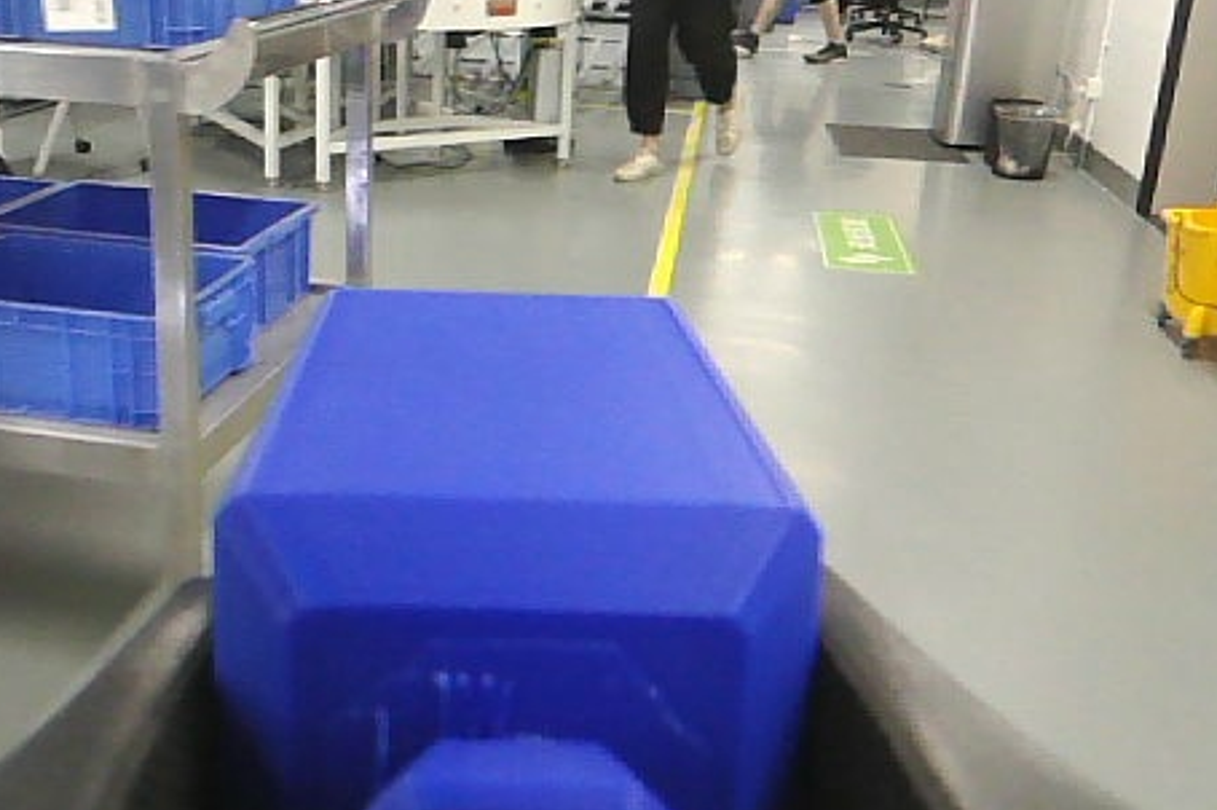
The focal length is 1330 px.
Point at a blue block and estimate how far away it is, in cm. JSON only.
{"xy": [510, 516], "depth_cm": 10.3}
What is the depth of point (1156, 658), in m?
2.036
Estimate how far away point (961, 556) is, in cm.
232.2
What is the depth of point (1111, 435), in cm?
287.6
